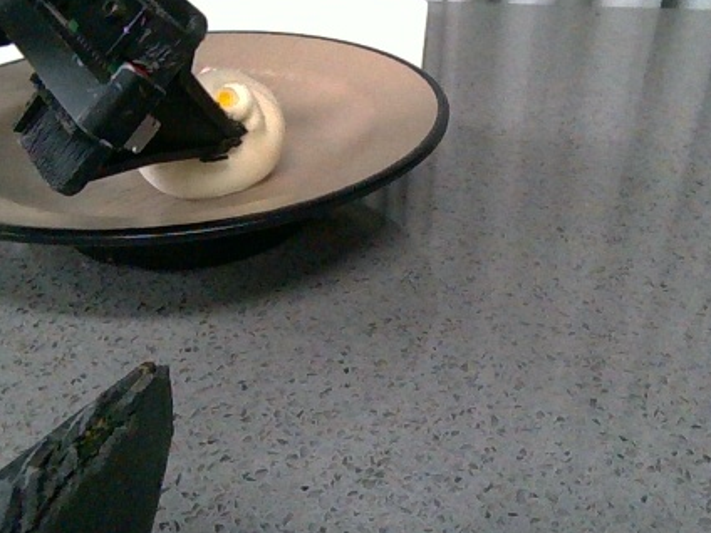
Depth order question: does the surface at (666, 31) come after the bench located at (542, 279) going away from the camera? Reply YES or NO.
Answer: YES
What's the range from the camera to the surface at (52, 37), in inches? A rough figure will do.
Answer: Roughly 7 in from the viewpoint.
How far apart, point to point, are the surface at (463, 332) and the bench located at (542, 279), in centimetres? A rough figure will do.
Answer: About 5 cm.
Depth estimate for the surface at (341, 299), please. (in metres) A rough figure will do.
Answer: Approximately 0.24 m.
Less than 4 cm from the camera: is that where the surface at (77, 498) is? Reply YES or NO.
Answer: NO
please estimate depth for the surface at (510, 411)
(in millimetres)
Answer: About 196 mm from the camera.
